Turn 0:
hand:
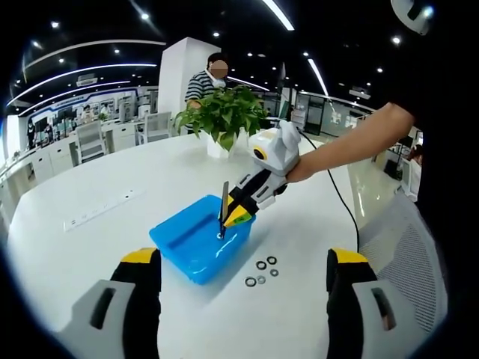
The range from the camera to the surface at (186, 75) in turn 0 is 2.5 metres.
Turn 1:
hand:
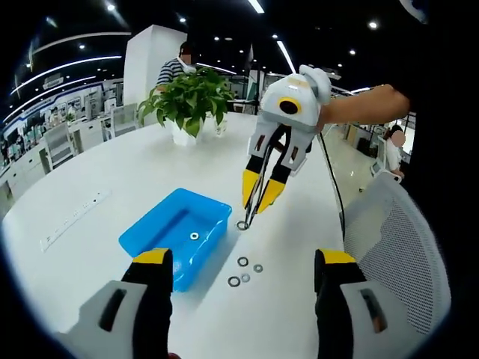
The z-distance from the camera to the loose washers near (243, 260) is 0.2 metres.
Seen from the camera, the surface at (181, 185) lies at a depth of 0.4 metres.
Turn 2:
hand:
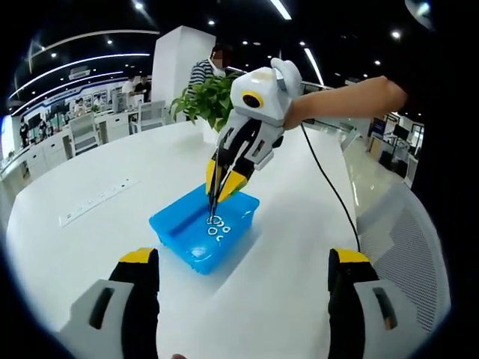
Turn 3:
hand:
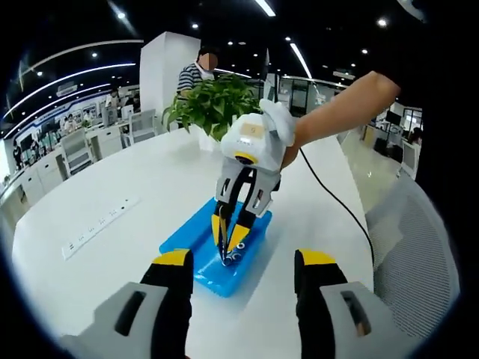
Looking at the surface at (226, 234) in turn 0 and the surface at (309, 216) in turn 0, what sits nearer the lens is the surface at (226, 234) in turn 0.
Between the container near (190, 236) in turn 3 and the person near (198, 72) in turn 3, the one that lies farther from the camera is the person.
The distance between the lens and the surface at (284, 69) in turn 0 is 1.5 metres.
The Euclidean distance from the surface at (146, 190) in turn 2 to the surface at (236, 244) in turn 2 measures 0.3 metres.
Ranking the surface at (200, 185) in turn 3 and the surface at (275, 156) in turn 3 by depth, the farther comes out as the surface at (200, 185) in turn 3.
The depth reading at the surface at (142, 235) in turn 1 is 0.2 metres.
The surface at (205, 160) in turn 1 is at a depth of 0.5 metres.
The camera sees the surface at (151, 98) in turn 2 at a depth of 2.9 metres.
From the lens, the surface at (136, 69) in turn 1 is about 2.0 metres away.
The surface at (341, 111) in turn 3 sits 0.2 metres from the camera.
